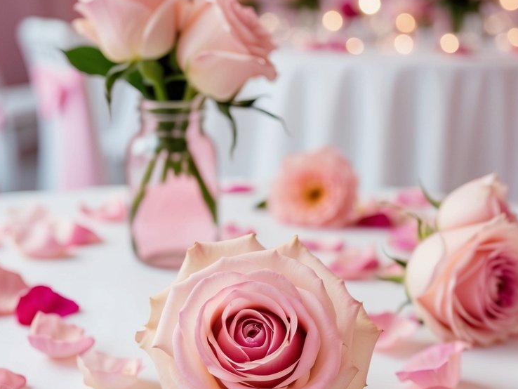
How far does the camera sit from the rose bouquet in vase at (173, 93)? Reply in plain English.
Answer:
Its depth is about 0.843 meters.
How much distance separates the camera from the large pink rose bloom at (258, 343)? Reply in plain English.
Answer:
Roughly 0.588 meters from the viewpoint.
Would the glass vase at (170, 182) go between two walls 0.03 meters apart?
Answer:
Nope.
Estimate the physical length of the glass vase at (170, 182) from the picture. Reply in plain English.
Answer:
I'd put the glass vase at (170, 182) at 0.122 meters.
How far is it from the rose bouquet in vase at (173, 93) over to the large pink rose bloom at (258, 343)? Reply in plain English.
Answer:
They're about 0.310 meters apart.
